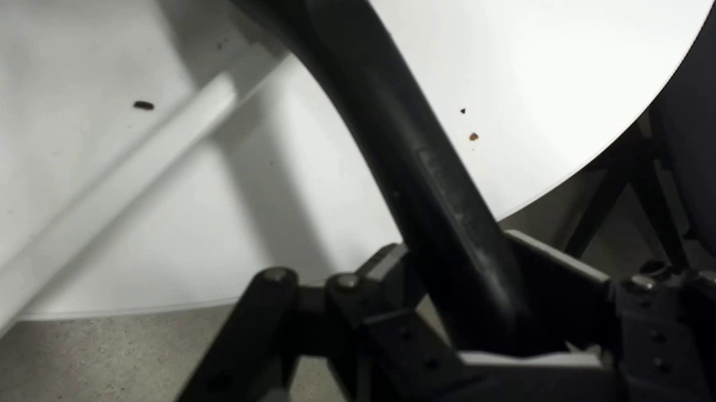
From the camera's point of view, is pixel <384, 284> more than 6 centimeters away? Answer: yep
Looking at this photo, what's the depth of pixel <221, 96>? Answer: 17.1 centimeters
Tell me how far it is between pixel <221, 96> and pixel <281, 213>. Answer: 5.5 centimeters
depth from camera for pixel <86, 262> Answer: 17.4 centimeters
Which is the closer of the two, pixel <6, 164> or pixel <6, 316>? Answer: pixel <6, 316>
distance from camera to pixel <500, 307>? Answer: 12.6 centimeters
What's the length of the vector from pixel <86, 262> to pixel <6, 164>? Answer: 4.2 centimeters
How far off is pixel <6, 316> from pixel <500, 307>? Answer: 13.9 centimeters
